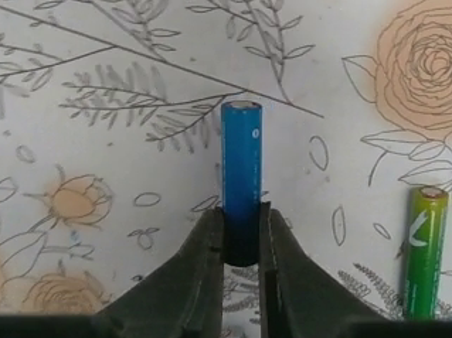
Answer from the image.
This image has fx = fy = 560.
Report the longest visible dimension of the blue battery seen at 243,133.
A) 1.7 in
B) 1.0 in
A
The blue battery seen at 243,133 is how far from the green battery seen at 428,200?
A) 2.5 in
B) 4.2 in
A
